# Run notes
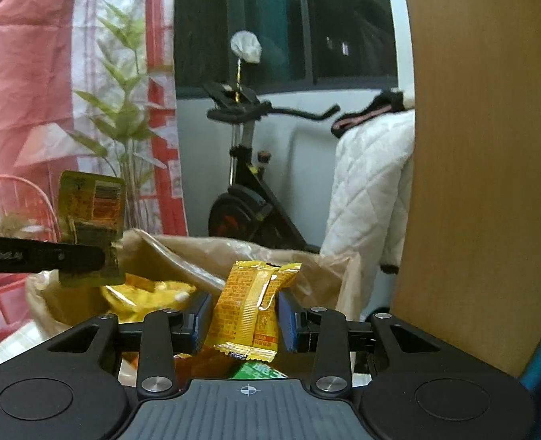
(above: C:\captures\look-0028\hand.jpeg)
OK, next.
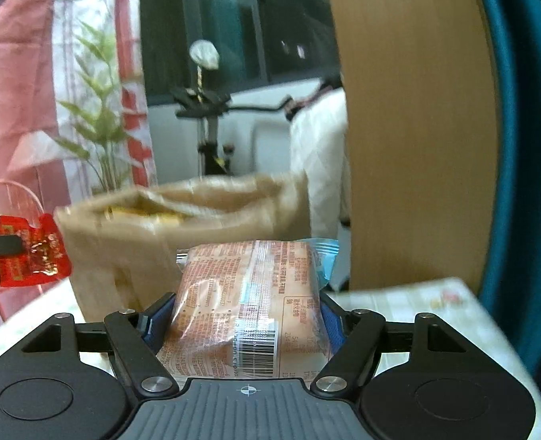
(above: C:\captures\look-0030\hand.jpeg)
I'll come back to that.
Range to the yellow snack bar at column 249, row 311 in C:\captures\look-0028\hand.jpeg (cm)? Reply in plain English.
The yellow snack bar at column 249, row 311 in C:\captures\look-0028\hand.jpeg lies at roughly 12.3 centimeters from the camera.
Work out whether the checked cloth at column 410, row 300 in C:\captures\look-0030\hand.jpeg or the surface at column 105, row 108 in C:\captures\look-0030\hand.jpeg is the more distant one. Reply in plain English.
Of the checked cloth at column 410, row 300 in C:\captures\look-0030\hand.jpeg and the surface at column 105, row 108 in C:\captures\look-0030\hand.jpeg, the one sitting further away is the surface at column 105, row 108 in C:\captures\look-0030\hand.jpeg.
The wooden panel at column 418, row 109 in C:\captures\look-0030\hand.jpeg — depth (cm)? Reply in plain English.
From the look of it, the wooden panel at column 418, row 109 in C:\captures\look-0030\hand.jpeg is 49.7 centimeters from the camera.
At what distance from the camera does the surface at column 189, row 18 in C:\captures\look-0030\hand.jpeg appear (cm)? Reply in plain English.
The surface at column 189, row 18 in C:\captures\look-0030\hand.jpeg lies at roughly 165.7 centimeters from the camera.
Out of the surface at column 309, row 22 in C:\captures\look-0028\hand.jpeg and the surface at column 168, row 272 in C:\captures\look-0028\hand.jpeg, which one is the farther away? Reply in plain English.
From the camera's viewpoint, the farther of the surface at column 309, row 22 in C:\captures\look-0028\hand.jpeg and the surface at column 168, row 272 in C:\captures\look-0028\hand.jpeg is the surface at column 309, row 22 in C:\captures\look-0028\hand.jpeg.
